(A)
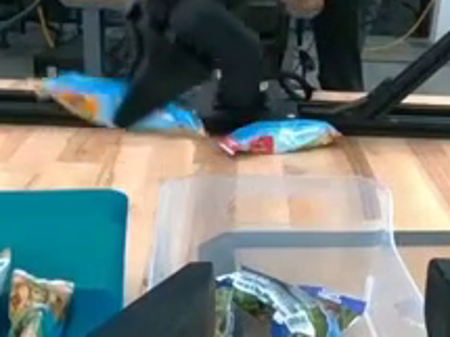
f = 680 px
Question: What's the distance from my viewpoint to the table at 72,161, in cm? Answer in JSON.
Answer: {"value_cm": 66.8}

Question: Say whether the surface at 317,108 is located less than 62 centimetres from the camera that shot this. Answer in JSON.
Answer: {"value": false}

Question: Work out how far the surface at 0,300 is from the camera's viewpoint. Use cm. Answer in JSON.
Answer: {"value_cm": 40.6}

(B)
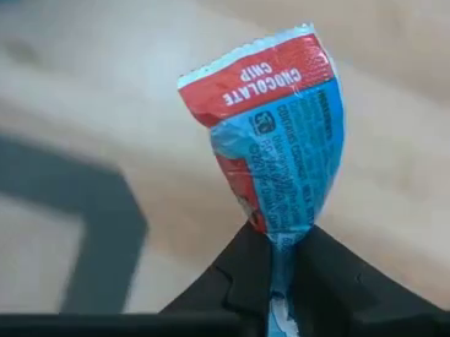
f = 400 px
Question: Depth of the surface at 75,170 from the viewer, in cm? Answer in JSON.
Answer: {"value_cm": 17.3}

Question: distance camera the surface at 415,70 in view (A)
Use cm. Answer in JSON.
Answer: {"value_cm": 73.5}

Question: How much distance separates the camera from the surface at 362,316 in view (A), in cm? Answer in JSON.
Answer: {"value_cm": 42.3}

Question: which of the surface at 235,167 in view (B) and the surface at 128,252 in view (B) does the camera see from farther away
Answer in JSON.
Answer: {"value": "surface at 128,252 in view (B)"}

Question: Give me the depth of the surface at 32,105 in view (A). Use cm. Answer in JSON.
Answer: {"value_cm": 80.2}

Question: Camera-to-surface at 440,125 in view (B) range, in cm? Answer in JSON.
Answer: {"value_cm": 18.6}

